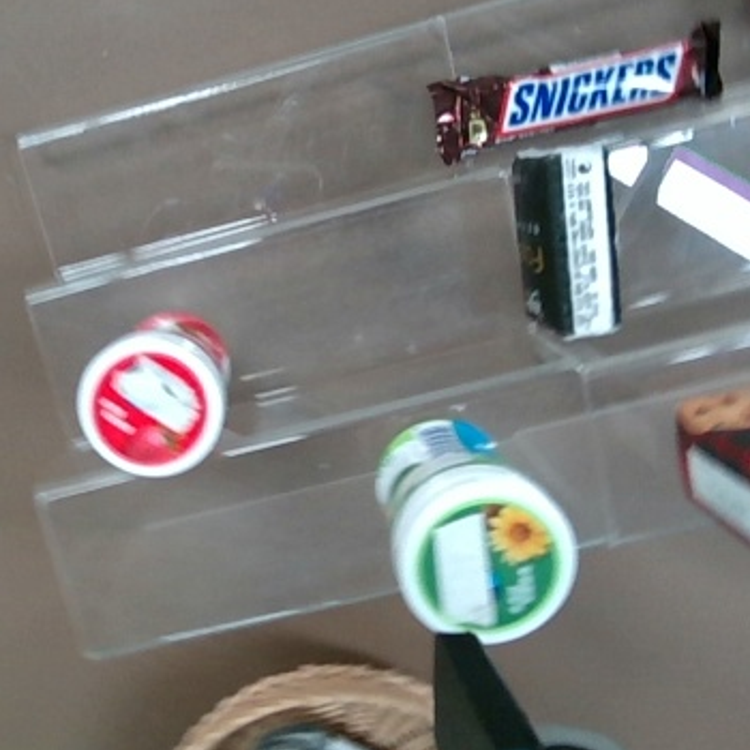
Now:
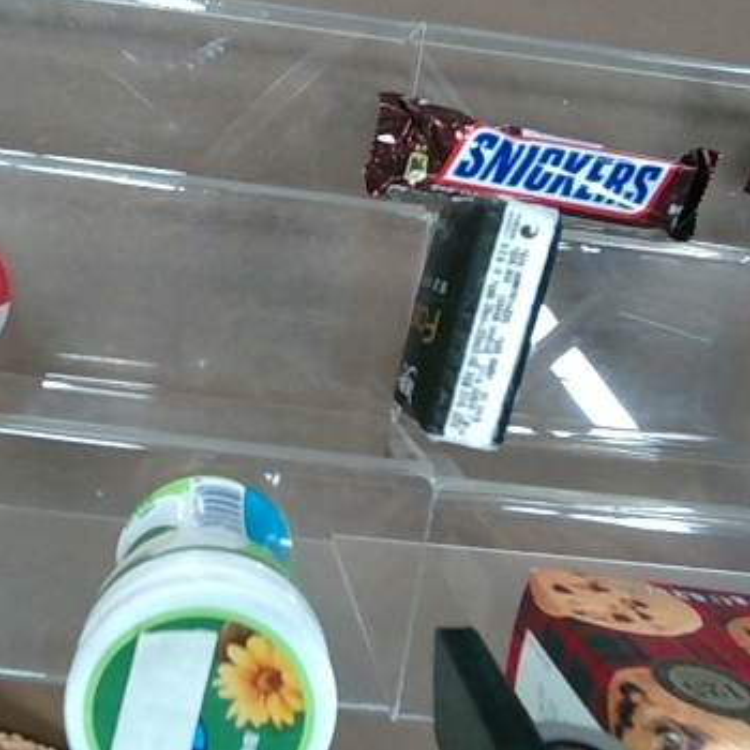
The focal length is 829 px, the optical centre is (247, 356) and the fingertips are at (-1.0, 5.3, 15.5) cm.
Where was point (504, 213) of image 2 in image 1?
[561, 163]
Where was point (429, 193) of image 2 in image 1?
[496, 149]
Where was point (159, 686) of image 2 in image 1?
[457, 557]
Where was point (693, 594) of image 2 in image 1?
out of view
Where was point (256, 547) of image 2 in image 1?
[477, 456]
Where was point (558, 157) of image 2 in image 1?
[587, 79]
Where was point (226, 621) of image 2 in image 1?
[482, 505]
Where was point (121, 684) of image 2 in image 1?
[434, 565]
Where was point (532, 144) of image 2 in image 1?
[562, 78]
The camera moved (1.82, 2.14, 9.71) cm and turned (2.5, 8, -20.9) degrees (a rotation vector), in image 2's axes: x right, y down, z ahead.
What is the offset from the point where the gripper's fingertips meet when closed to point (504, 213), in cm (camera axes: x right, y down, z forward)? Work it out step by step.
In image 1: (561, 163)
Lens distortion: small
Without the rotation = (561, 163) rotated by (-2.5, -8, 20.9) degrees = (474, 306)
Parallax in y = 306 - 213 = 93 px
Pixels from centre = 306 - 356 = -50 px
Depth = (focal length * move down - pixels from centre * move ahead) / parallax = (829 * 2.14 - (-50) * 9.71) / 93 = (1774.06 - (-485.5)) / 93 = 2259.56 / 93 = 24.3 cm
Right of the camera = (x - centre x) * depth / focal length = (504 - 247) * 24.3 / 829 = 7.5 cm
Down from the camera = (y - centre y) * depth / focal length = (213 - 356) * 24.3 / 829 = -4.2 cm
From the fingertips = (right, down, depth) - fingertips = (7.5, -4.2, 24.3) - (-1.0, 5.3, 15.5) = (8.5, -9.5, 8.8) cm
Would the fingertips close on that exact spot? no
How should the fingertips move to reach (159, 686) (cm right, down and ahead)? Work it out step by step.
In image 1: (457, 557)
Lens distortion: small
Without the rotation = (457, 557) rotated by (-2.5, -8, 20.9) degrees = (251, 632)
Parallax in x = 251 - 159 = 92 px
Pixels from centre = 251 - 247 = 4 px
Depth = (focal length * move right - pixels from centre * move ahead) / parallax = (829 * 1.82 - 4 * 9.71) / 92 = (1508.78 - 38.84) / 92 = 1469.94 / 92 = 16.0 cm
Right of the camera = (x - centre x) * depth / focal length = (159 - 247) * 16.0 / 829 = -1.7 cm
Down from the camera = (y - centre y) * depth / focal length = (686 - 356) * 16.0 / 829 = 6.4 cm
From the fingertips = (right, down, depth) - fingertips = (-1.7, 6.4, 16.0) - (-1.0, 5.3, 15.5) = (-0.7, 1.1, 0.5) cm
Would the fingertips close on that exact spot? maybe
